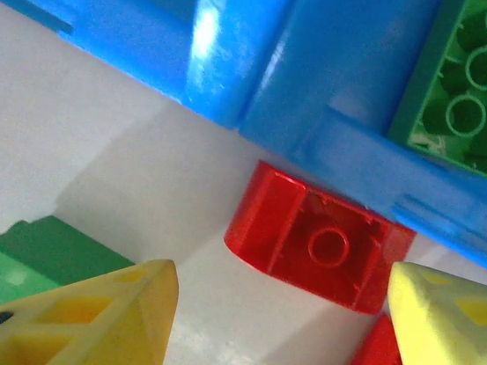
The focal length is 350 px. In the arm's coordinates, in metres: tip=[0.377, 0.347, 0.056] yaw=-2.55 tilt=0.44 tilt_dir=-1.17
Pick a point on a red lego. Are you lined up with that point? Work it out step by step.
Red lego: at (302, 235)
Where the gripper would land: (280, 257)
Offset right in the picture ≈ 0.008 m
Offset up in the picture ≈ 0.007 m
Picture right, in the arm's axes = (cos(yaw), sin(yaw)) = (cos(-2.55), sin(-2.55)) = (-0.830, -0.558)
Picture up, in the arm's axes = (-sin(yaw), cos(yaw)) = (0.558, -0.830)
Move = offset right × picture right + offset up × picture up = 0.008 × (-0.830, -0.558) + 0.007 × (0.558, -0.830) = (-0.003, -0.010) m
Goal = tip + move = (0.377, 0.347) + (-0.003, -0.010) = (0.374, 0.337) m
Length of the move = √((-0.003)² + (-0.010)²) = 0.010 m
Lined up (within 0.02 m)? 0.010 < 0.02, so yes
